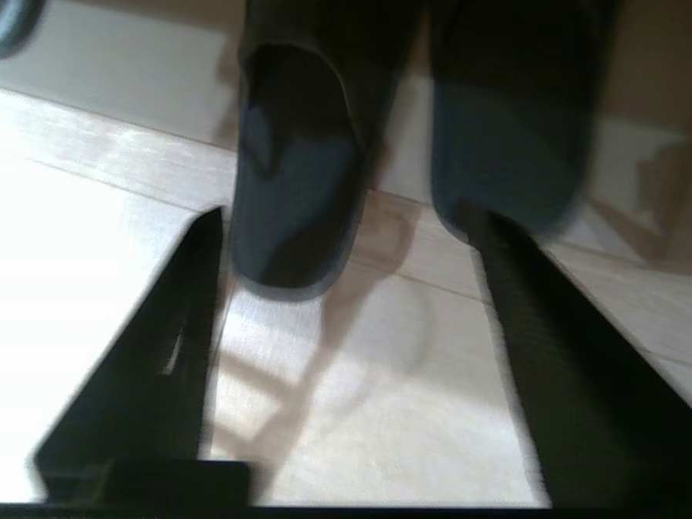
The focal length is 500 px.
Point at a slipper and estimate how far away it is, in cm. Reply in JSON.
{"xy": [333, 11], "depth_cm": 26.5}
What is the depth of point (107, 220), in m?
0.429
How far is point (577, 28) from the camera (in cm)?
24.5
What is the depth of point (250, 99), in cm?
30.4
